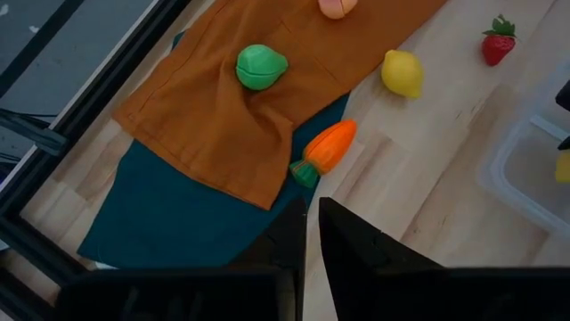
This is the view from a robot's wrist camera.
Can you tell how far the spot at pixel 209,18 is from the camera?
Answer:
36.4 centimetres
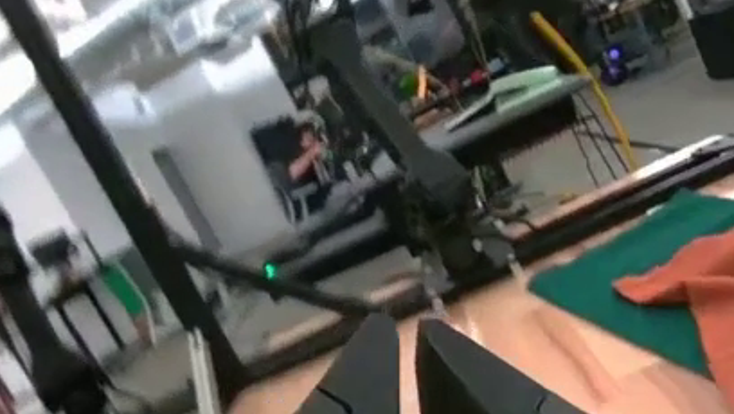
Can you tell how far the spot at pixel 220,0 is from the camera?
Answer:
459.1 centimetres
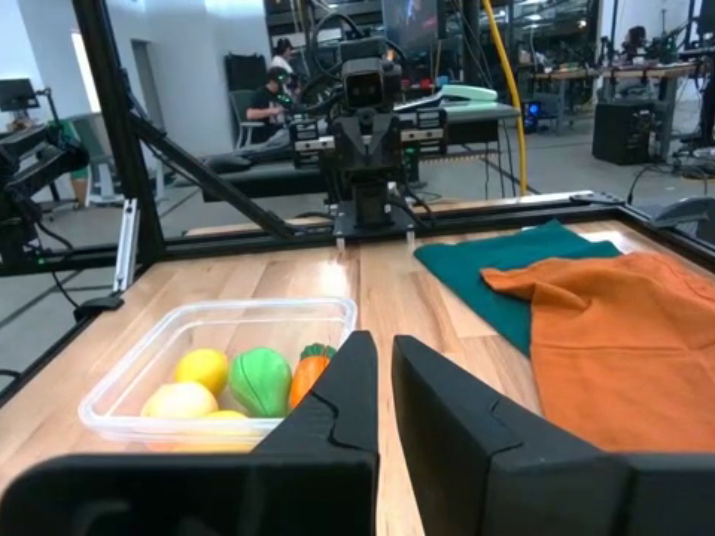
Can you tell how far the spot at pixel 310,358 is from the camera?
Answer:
38.5 centimetres
